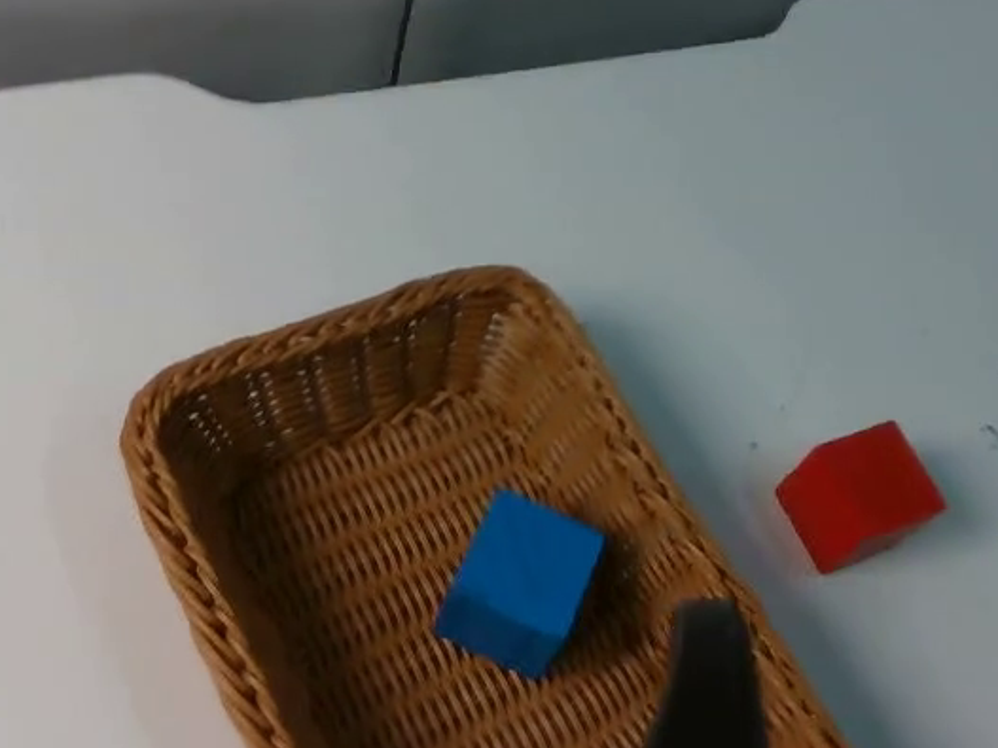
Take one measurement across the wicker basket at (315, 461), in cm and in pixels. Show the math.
True size ≈ 19.6 cm
Edge pixels: (223, 702), (679, 496)
Size in pixels = √((679 - 223)² + (702 - 496)²) = 500 px
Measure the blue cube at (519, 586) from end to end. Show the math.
True size ≈ 6.6 cm
Edge pixels: (488, 655), (554, 512)
Size in pixels = √((554 - 488)² + (655 - 512)²) = 157 px
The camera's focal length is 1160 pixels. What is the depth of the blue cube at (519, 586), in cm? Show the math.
Distance = focal length · true size / size in pixels = 1160 · 6.6 / 157 = 48.8 cm
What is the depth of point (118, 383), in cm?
52.7
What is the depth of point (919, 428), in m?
0.636
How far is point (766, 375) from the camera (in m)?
0.626
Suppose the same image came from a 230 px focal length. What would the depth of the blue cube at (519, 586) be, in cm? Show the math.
Distance = focal length · true size / size in pixels = 230 · 6.6 / 157 = 9.7 cm
